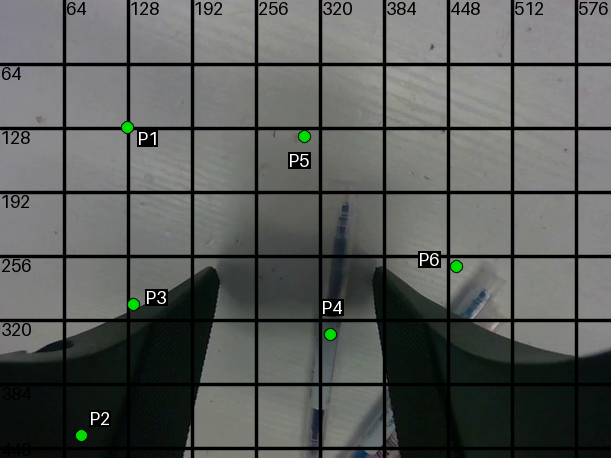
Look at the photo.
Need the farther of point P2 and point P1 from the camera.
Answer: Point P1.
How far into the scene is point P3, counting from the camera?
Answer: 16.1 cm.
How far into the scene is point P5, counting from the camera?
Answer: 13.5 cm.
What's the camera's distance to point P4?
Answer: 15.8 cm.
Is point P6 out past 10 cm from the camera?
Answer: Yes.
